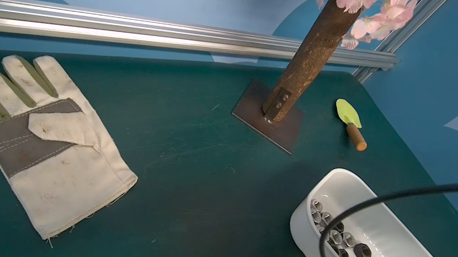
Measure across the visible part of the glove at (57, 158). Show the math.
Physical size ~ 21.8 cm
Opposite edges: (8, 78), (92, 213)
Apparent size = sqrt((92 - 8)**2 + (213 - 78)**2) = 159 px
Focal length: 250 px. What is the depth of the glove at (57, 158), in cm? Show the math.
Depth = focal length * physical size / apparent size = 250 * 21.8 / 159 = 34.3 cm
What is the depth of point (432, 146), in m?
0.64
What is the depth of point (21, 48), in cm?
37.6
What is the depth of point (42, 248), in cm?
26.5
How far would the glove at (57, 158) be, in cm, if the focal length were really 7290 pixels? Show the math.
Depth = focal length * physical size / apparent size = 7290 * 21.8 / 159 = 999.5 cm
